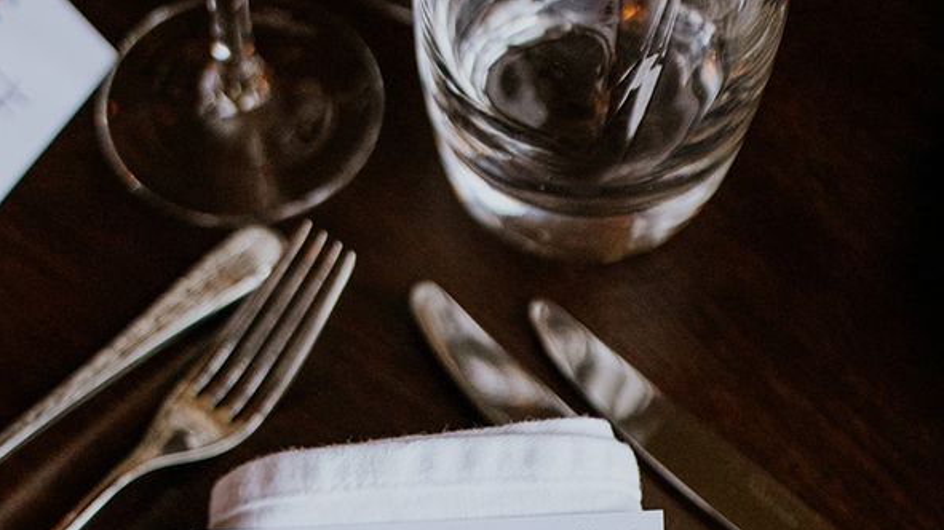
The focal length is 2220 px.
> Tell me how wide the wine glass base at column 246, row 141 is.
(1) 13.6 cm
(2) 48.1 cm
(3) 7.2 cm
(4) 25.6 cm
(3)
> What is the depth value of the wine glass base at column 246, row 141?
(1) 56.1 cm
(2) 38.6 cm
(3) 81.7 cm
(1)
